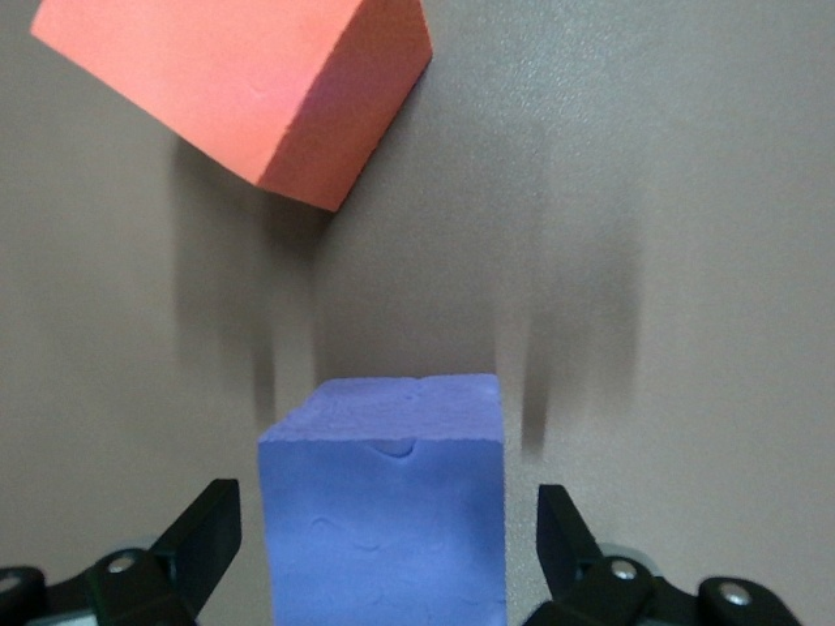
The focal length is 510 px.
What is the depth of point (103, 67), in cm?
11.0
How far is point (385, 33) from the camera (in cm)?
12.2
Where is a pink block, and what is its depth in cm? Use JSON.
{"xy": [288, 90], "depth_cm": 10.6}
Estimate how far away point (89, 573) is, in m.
0.10
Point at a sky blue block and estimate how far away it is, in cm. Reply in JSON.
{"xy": [384, 475], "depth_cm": 11.8}
